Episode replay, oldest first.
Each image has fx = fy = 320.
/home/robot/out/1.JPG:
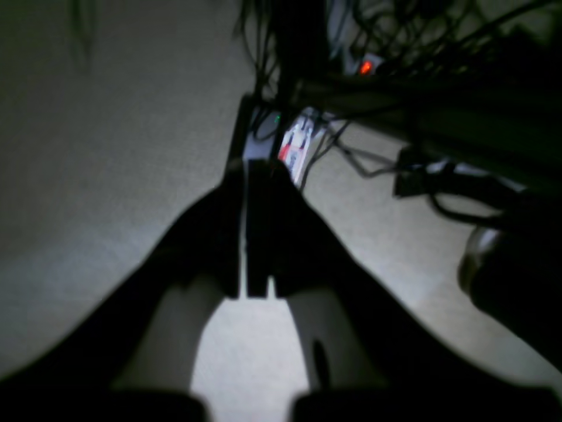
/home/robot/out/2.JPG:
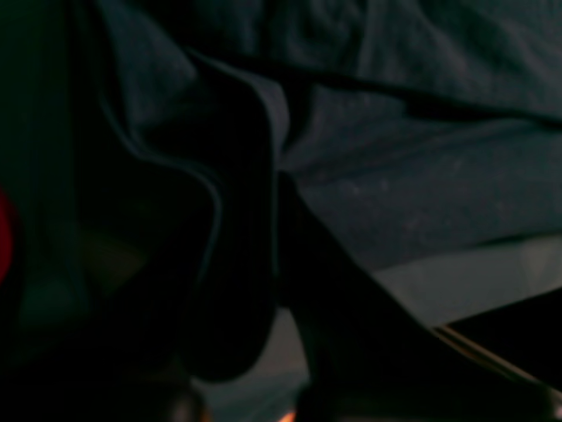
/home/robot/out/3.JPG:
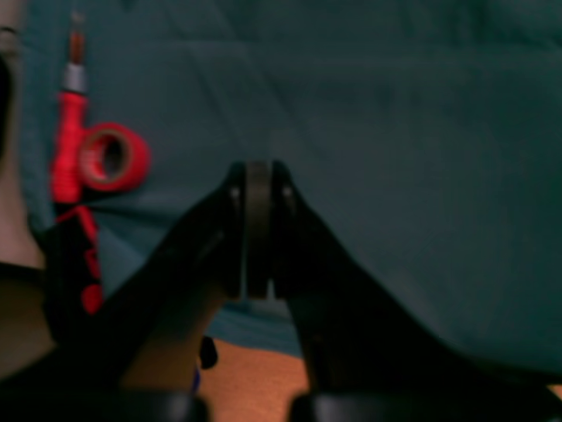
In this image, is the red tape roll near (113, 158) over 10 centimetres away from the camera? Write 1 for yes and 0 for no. 1
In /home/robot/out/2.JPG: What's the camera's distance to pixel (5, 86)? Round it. 8 centimetres
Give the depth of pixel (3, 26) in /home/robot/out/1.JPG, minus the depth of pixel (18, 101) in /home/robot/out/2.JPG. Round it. 45 centimetres
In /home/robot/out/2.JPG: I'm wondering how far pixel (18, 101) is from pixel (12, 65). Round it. 1 centimetre
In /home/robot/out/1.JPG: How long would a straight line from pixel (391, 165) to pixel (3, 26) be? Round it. 84 centimetres
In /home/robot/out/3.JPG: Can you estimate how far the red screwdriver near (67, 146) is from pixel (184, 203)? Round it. 10 centimetres
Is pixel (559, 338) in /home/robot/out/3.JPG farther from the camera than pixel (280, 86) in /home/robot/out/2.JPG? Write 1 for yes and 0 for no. 1
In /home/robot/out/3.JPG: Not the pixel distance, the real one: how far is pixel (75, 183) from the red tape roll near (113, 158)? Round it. 3 centimetres
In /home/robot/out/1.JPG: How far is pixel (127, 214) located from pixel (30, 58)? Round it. 35 centimetres
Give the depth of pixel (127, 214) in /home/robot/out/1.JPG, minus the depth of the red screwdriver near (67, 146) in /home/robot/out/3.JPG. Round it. 49 centimetres
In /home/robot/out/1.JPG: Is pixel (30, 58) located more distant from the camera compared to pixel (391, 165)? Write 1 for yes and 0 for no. 0
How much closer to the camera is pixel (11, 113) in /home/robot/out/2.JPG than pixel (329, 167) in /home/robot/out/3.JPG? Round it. 11 centimetres
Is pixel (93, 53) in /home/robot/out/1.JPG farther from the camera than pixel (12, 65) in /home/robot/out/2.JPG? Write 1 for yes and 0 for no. 1
